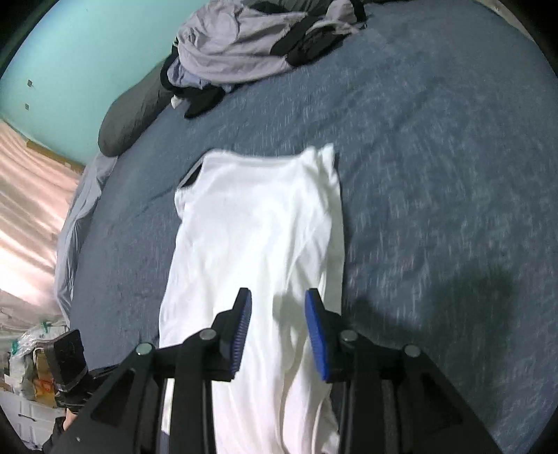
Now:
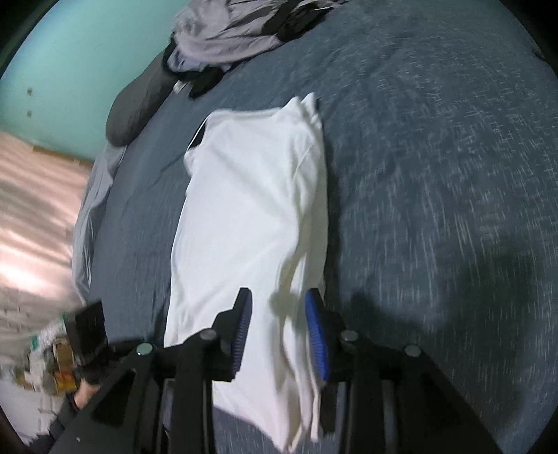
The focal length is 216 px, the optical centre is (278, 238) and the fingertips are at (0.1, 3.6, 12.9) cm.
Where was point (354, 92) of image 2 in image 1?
[382, 151]
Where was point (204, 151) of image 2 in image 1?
[198, 196]
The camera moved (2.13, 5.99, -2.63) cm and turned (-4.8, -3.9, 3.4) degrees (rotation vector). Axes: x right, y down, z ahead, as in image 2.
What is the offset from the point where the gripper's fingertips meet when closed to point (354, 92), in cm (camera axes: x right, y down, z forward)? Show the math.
Match in image 1: (382, 151)
Lens distortion: too large to triangulate
Depth ≈ 19.4 cm
Right of the camera ≈ 8.7 cm
Down from the camera ≈ -16.7 cm
From the fingertips = (right, down, depth) - fingertips = (8.7, -16.7, 19.4) - (0.1, 3.6, 12.9) = (8.6, -20.3, 6.5) cm
Would closing now pinch that exact spot? no
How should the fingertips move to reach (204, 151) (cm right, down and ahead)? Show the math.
Match in image 1: (198, 196)
Lens distortion: too large to triangulate
Depth ≈ 27.0 cm
Right of the camera ≈ -10.4 cm
Down from the camera ≈ -12.1 cm
From the fingertips = (right, down, depth) - fingertips = (-10.4, -12.1, 27.0) - (0.1, 3.6, 12.9) = (-10.5, -15.7, 14.1) cm
Would closing now pinch that exact spot? no
